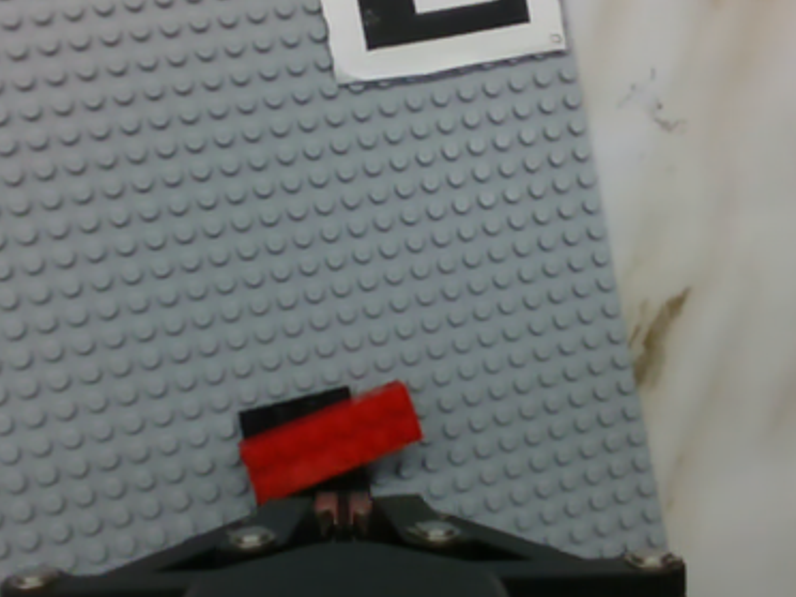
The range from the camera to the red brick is 26 centimeters.
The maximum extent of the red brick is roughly 5 centimeters.
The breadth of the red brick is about 2 centimeters.
